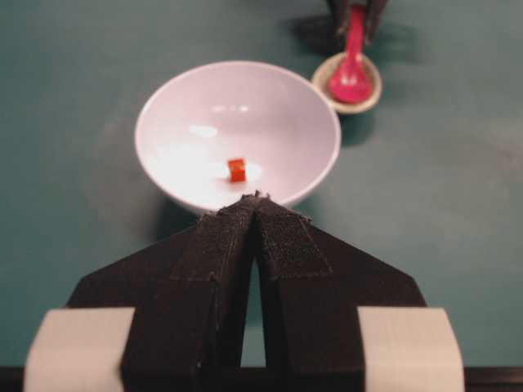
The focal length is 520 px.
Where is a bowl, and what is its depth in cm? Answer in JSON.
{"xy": [246, 114], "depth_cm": 39.1}
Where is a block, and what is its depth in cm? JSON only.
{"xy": [238, 169], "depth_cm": 35.8}
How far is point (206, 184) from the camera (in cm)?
36.6
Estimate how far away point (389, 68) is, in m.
0.45
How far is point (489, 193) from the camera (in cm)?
37.5
